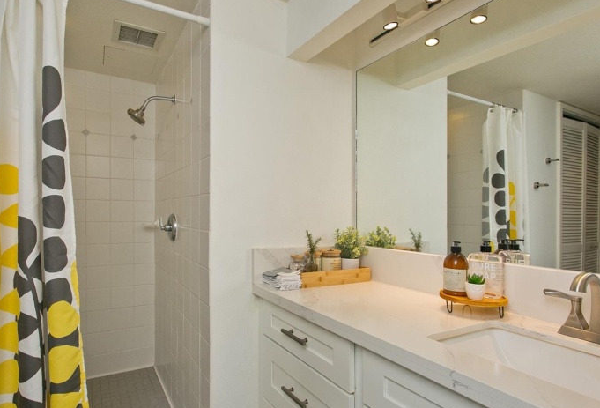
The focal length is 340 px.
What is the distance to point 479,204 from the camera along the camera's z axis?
4.47 feet

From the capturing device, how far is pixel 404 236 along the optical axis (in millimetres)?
1658

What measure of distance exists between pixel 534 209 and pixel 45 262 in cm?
166

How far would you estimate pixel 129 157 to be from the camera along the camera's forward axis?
8.36ft

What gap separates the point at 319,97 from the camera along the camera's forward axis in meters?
1.77

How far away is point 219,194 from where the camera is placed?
4.83 feet

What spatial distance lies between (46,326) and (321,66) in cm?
164

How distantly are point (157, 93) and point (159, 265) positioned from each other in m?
1.29

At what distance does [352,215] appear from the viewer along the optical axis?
1.86 metres

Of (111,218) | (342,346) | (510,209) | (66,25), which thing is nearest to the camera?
(342,346)

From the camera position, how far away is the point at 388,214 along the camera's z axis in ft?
5.76

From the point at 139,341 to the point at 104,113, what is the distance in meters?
1.73

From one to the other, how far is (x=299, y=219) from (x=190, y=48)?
1037 mm

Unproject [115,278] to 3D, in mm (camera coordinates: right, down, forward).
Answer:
(-1372, 551, 2467)

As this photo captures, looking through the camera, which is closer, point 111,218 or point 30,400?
point 30,400

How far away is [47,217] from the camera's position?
3.77ft

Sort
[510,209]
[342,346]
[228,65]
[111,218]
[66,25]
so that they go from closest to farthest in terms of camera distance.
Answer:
[342,346], [510,209], [228,65], [66,25], [111,218]

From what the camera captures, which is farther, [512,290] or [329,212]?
[329,212]

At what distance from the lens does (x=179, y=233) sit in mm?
1930

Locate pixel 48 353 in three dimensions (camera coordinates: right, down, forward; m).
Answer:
(-0.88, 0.53, 1.14)

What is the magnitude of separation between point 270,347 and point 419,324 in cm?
68

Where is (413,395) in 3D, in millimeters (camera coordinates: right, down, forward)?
(270, 457, 823)
